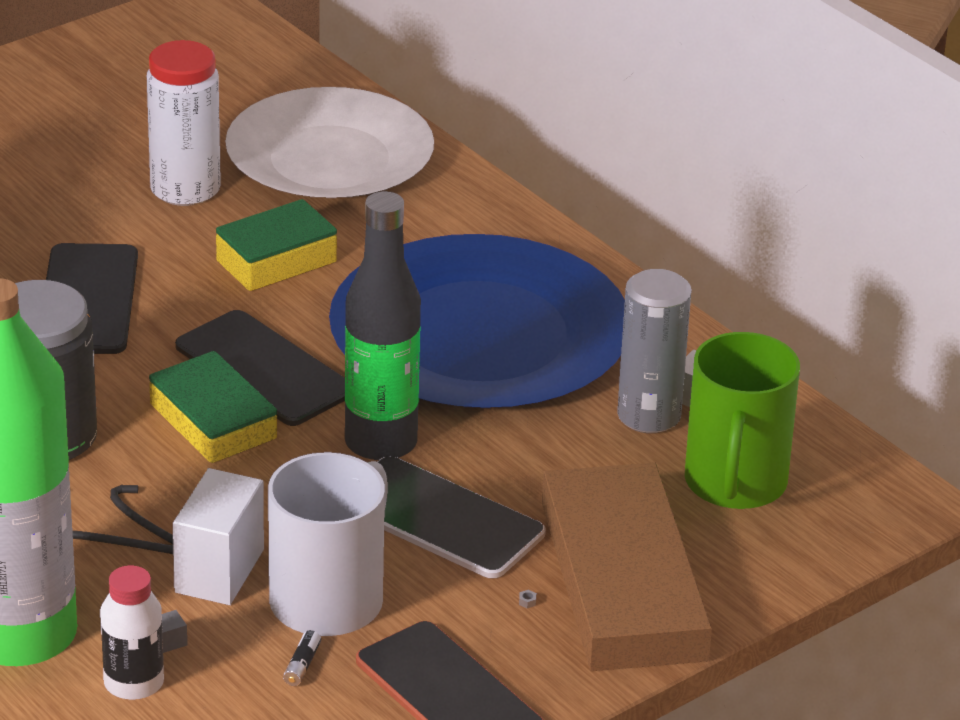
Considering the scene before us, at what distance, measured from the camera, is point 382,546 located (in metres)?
2.508

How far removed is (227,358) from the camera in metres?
2.789

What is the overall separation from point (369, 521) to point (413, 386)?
22.5cm

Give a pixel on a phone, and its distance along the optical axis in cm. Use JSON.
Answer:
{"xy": [455, 520], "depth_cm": 262.0}

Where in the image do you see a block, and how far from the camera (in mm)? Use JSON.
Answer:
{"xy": [218, 536], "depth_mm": 2502}

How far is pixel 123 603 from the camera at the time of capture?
2405mm

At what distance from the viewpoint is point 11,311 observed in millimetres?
2328

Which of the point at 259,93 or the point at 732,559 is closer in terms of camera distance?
the point at 732,559

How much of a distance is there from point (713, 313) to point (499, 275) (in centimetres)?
28.8

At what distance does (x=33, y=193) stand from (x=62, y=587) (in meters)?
0.637

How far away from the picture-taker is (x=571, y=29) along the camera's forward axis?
3.130 meters

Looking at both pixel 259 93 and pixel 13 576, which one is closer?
pixel 13 576

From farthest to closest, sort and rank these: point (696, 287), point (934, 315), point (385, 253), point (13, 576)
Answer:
1. point (696, 287)
2. point (934, 315)
3. point (385, 253)
4. point (13, 576)

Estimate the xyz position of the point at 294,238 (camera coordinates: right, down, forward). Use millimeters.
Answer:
(-162, -106, 2890)

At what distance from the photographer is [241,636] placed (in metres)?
2.511

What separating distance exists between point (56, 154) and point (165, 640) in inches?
28.07

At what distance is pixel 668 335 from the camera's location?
267.3 cm

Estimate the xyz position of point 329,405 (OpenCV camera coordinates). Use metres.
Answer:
(-0.125, 0.038, 2.744)

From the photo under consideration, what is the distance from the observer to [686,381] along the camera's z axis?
2754 mm
